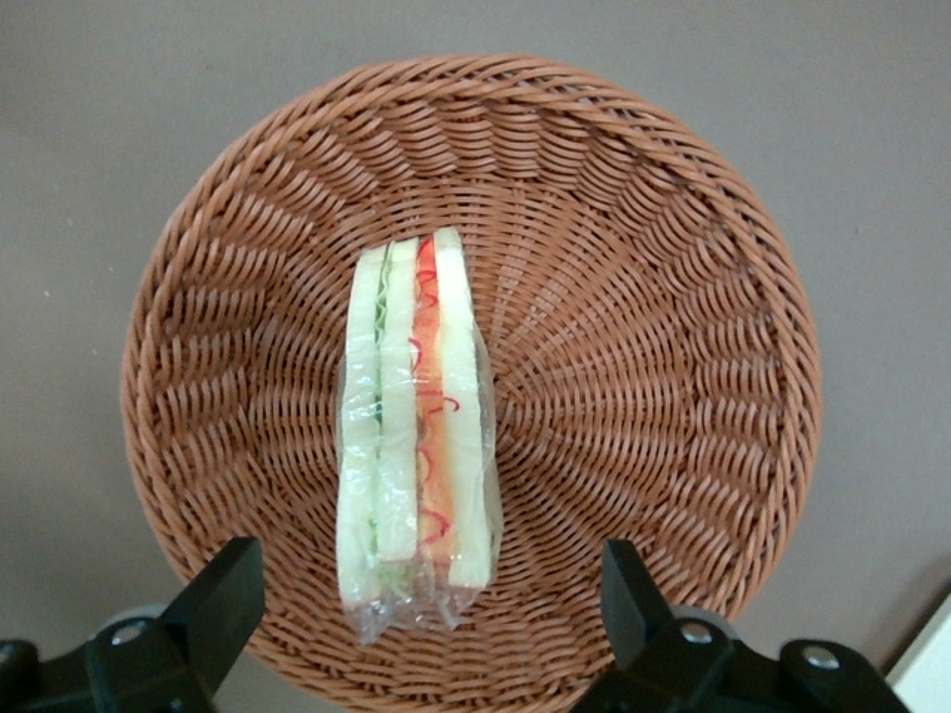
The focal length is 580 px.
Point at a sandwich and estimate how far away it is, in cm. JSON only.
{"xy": [415, 453], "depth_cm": 19.0}
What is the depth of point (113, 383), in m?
0.29
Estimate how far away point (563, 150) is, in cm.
24.2
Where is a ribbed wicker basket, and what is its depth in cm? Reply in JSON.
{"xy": [669, 342], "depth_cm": 27.7}
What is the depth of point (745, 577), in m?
0.25
